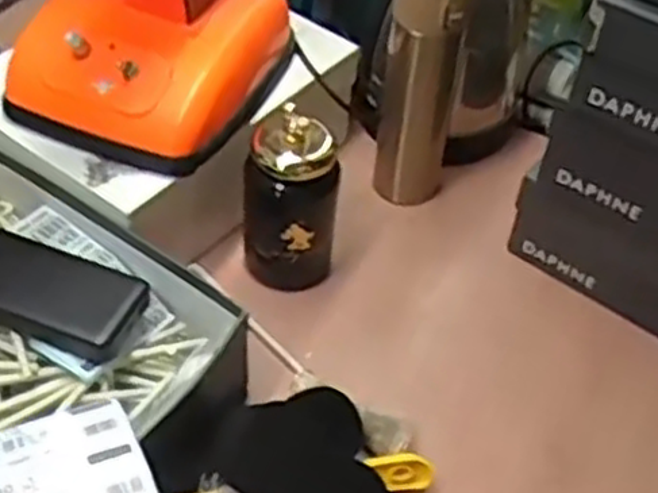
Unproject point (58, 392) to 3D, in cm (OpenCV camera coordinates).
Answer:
(-19.8, 10.7, 69.0)

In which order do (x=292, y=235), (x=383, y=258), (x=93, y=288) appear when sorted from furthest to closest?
(x=383, y=258) → (x=292, y=235) → (x=93, y=288)

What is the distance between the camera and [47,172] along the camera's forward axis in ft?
2.504

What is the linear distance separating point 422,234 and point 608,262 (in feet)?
0.591

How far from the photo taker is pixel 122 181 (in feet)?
2.448

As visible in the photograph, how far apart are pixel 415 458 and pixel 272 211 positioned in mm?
230

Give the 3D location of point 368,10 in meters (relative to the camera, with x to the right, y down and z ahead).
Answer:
(0.038, -0.224, 0.926)

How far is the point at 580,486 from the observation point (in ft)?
2.386

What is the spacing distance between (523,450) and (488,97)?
390mm

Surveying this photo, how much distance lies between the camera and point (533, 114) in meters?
1.010

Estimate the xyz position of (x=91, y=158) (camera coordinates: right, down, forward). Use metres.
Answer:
(-0.187, -0.068, 0.760)

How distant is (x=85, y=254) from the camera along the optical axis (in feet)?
2.512

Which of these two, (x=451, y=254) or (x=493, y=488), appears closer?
(x=493, y=488)

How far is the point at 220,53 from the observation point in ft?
2.572

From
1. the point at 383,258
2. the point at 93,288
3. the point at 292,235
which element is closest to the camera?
the point at 93,288

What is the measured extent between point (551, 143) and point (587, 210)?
0.212 feet

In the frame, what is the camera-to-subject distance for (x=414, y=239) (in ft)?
2.928

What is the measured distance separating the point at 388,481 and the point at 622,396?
0.753ft

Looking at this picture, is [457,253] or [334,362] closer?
[334,362]

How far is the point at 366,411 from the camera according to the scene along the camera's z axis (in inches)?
28.47

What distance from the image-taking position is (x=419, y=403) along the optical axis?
76.4cm

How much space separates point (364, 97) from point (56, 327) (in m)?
0.401

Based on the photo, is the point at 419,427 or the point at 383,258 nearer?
the point at 419,427
